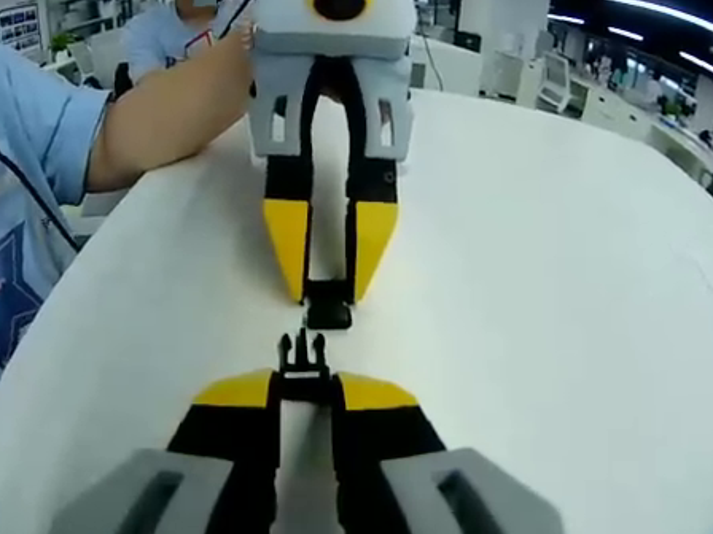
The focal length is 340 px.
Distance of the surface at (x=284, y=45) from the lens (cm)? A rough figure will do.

Around 11 cm

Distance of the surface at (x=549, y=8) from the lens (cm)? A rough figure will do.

Around 304 cm

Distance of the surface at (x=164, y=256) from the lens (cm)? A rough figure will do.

Around 17 cm

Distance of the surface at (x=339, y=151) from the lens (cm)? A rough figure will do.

Around 29 cm

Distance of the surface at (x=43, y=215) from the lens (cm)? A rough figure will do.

Around 15 cm

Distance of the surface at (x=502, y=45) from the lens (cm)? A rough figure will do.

Around 338 cm

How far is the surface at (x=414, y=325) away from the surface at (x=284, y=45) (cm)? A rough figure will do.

Around 14 cm

